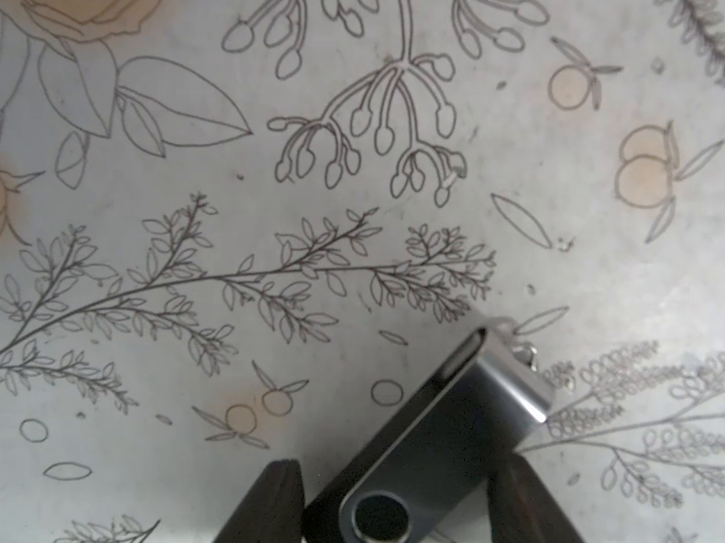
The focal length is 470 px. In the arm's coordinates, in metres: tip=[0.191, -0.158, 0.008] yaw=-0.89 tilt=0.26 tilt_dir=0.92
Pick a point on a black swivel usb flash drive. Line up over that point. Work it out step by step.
Black swivel usb flash drive: pixel (434, 441)
Spot straight below the gripper: (388, 476)
Offset right in the picture ≈ 0.009 m
Offset up in the picture ≈ 0.014 m
Picture right, in the arm's axes = (cos(yaw), sin(yaw)) = (cos(-0.89), sin(-0.89)) = (0.629, -0.777)
Picture up, in the arm's axes = (-sin(yaw), cos(yaw)) = (0.777, 0.629)
Move = offset right * picture right + offset up * picture up = 0.009 * (0.629, -0.777) + 0.014 * (0.777, 0.629) = (0.017, 0.002) m
New position = tip + move = (0.191, -0.158) + (0.017, 0.002) = (0.208, -0.156) m
Length of the move = sqrt(0.017^2 + 0.002^2) = 0.017 m
Lined up before moving (within 0.02 m)? 0.017 < 0.02, so yes
